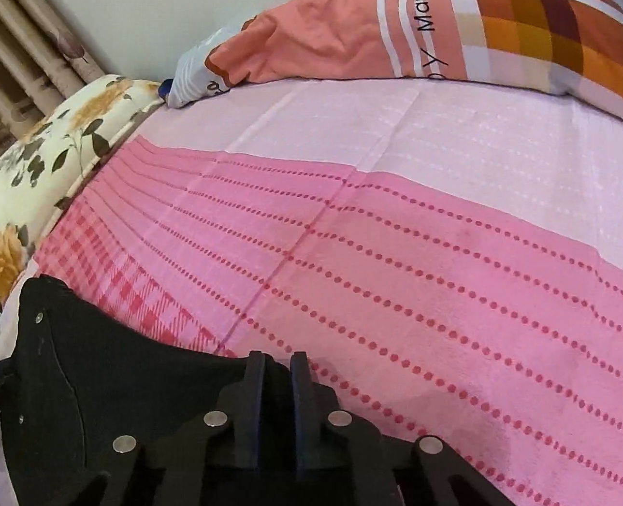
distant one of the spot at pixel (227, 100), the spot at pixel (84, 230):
the spot at pixel (227, 100)
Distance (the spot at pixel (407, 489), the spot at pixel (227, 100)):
17.7 inches
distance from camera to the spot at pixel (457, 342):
4.1 inches
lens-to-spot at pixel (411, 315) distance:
4.7 inches
